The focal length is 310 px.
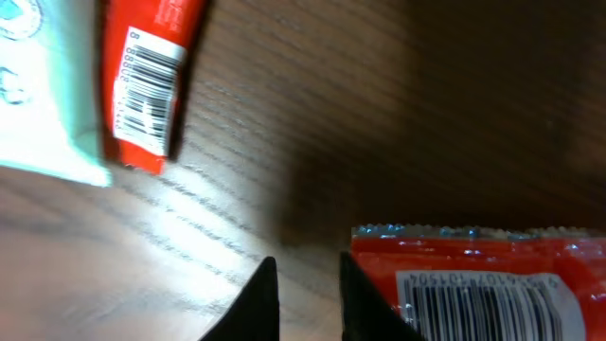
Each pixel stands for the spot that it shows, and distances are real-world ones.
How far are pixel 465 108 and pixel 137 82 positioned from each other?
0.10 m

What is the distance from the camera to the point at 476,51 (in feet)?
0.31

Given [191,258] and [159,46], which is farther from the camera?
[191,258]

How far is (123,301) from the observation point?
11.3cm

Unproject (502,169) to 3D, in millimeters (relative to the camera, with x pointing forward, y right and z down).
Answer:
(102, 68, 0)

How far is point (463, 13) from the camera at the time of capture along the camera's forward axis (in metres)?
0.09

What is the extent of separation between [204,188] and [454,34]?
9.3 cm

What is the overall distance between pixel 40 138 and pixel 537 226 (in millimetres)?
158

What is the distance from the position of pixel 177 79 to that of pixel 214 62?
0.041 feet

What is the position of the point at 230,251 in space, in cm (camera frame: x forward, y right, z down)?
(10.8, -2.5, 2.9)

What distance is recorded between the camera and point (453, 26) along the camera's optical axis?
0.303 ft

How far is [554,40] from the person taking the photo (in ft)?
0.31

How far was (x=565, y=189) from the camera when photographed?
10.4cm

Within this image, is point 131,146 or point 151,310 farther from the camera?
point 151,310

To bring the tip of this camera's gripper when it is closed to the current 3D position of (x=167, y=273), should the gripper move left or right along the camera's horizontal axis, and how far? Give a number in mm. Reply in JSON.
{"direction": "left", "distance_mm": 48}

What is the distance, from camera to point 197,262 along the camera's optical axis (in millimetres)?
109

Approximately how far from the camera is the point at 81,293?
0.11 m

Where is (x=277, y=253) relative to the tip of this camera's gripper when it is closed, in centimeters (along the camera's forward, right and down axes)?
(1.4, -0.8, -0.5)

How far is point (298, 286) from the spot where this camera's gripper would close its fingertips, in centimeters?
1.8

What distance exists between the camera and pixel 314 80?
0.315 ft

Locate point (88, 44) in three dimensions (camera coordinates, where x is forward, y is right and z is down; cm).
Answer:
(7.9, -5.5, -3.3)

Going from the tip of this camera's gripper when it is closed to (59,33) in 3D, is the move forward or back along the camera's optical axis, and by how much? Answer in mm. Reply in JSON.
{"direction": "back", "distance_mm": 22}

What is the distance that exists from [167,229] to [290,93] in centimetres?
6.3

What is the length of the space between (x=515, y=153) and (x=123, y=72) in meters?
0.12
